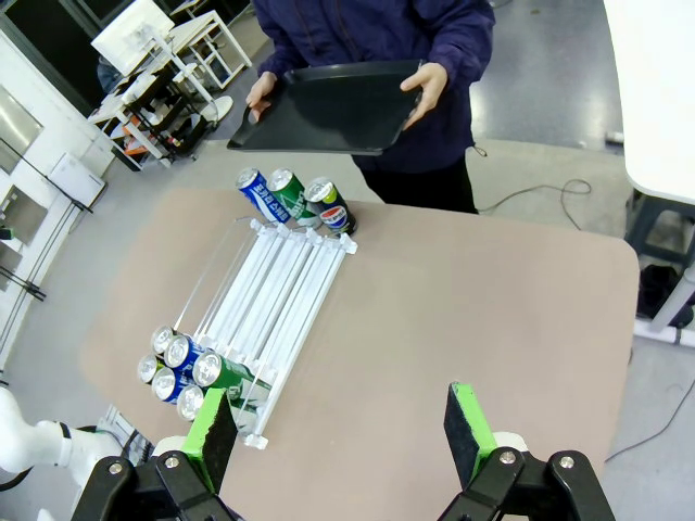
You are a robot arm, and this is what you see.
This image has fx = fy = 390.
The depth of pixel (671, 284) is 1.1 metres.
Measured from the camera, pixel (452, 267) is 0.6 metres away.
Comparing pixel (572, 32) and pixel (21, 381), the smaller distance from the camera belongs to pixel (572, 32).
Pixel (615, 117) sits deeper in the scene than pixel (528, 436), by 1.2 metres.
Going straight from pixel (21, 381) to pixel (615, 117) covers 5.0 metres.
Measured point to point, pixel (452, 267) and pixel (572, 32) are 2.5 metres apart.
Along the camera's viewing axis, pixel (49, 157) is 3.2 metres out.
